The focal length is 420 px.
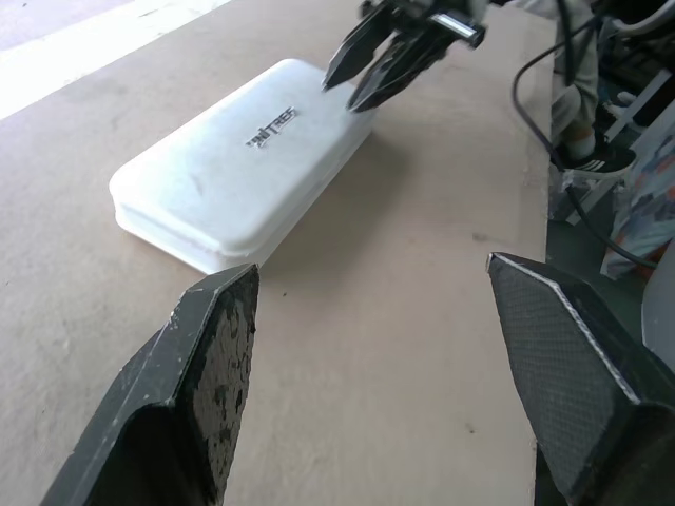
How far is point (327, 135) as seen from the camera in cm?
26.1

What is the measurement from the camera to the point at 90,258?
20.2cm

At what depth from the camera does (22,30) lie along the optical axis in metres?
0.318

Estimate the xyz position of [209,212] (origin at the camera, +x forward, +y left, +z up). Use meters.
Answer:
(0.203, 0.062, 0.020)

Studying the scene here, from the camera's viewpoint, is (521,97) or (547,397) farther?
(521,97)

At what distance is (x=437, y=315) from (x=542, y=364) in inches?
5.87

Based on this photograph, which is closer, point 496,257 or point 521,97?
point 496,257

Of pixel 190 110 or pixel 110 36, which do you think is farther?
pixel 110 36

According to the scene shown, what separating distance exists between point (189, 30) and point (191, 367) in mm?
390

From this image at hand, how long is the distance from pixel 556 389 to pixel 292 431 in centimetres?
12.1

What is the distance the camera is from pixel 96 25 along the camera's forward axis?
1.128ft

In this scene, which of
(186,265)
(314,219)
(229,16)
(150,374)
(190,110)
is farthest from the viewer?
(229,16)

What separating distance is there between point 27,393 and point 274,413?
0.095m

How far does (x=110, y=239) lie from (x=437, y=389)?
0.584 feet

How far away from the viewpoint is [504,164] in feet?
1.095

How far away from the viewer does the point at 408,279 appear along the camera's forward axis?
0.237m

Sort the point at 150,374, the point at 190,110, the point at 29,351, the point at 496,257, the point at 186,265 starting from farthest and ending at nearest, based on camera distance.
1. the point at 190,110
2. the point at 186,265
3. the point at 29,351
4. the point at 496,257
5. the point at 150,374

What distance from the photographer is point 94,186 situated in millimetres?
232

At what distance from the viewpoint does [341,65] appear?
0.275 metres

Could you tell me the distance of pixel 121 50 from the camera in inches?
12.90

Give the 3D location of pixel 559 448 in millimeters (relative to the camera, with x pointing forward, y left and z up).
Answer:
(71, -38, -34)

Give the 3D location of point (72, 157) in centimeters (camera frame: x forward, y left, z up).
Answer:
(24.2, 15.6, 5.7)

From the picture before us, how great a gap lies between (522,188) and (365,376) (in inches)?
8.29
